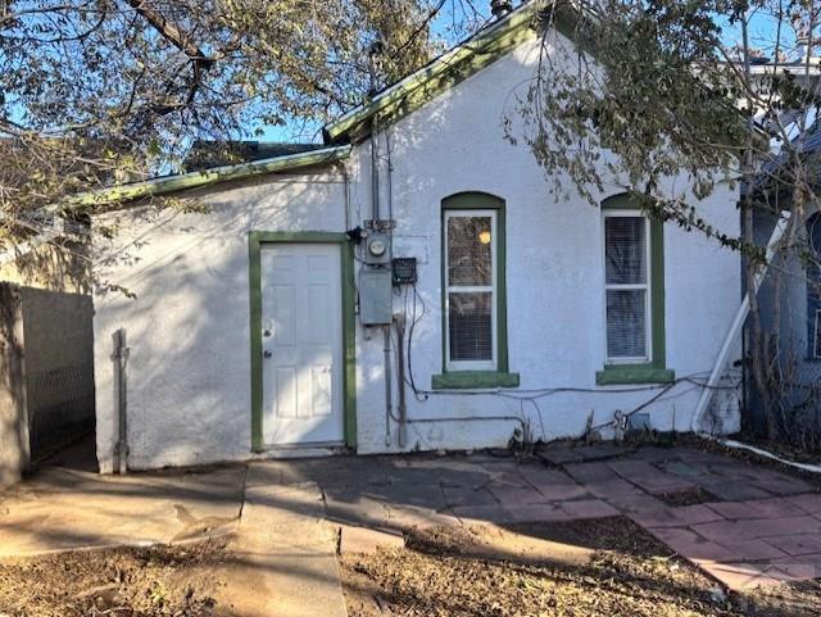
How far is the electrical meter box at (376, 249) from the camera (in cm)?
697.7
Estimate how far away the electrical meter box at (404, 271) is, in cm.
702.3
